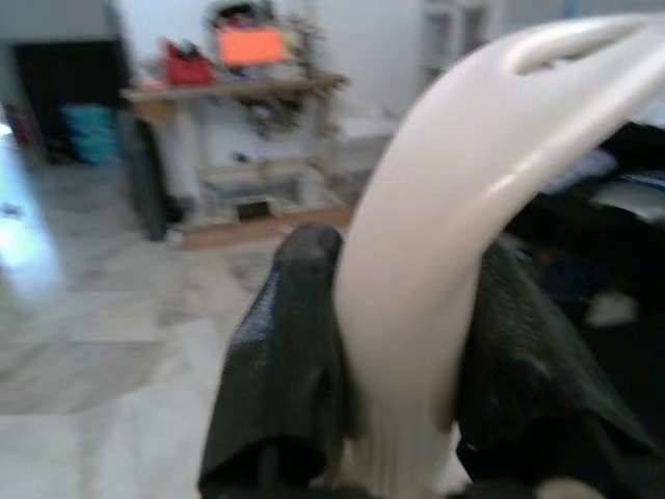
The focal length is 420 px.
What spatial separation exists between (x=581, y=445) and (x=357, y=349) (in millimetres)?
42

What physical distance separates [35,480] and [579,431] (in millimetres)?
1183

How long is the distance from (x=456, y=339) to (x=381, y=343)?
0.011m

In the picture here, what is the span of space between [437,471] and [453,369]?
0.028 m

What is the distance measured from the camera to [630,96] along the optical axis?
71 mm

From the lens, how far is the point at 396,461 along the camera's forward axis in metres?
0.070

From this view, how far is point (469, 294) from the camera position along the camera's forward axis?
0.061 meters

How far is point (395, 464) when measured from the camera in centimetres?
7.1

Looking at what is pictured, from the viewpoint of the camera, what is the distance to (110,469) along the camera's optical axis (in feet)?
3.042

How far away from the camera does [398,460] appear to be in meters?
0.070

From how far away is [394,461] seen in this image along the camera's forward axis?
71mm

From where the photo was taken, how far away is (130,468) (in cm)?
92.6

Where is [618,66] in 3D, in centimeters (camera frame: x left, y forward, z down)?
(-4.7, 6.8, -2.9)

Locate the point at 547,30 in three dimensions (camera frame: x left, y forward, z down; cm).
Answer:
(-4.0, 7.7, -3.9)

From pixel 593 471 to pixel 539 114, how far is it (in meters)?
0.058

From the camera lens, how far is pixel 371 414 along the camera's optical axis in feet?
0.217

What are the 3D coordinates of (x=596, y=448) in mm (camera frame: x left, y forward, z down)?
(-43, 67, 33)

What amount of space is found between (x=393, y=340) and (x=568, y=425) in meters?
0.037
